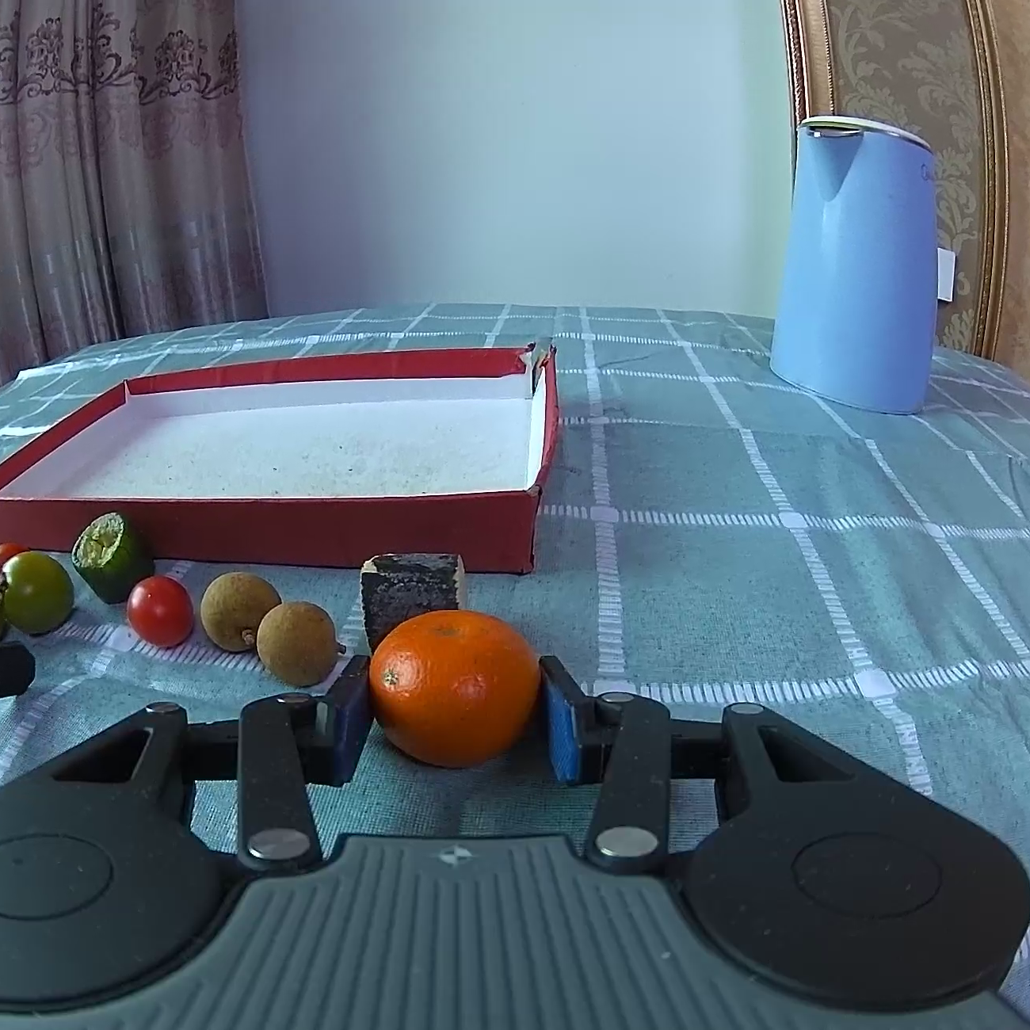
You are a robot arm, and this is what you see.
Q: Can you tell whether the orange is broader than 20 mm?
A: yes
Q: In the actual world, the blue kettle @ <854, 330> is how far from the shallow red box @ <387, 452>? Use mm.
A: about 358 mm
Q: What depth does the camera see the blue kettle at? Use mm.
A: about 356 mm
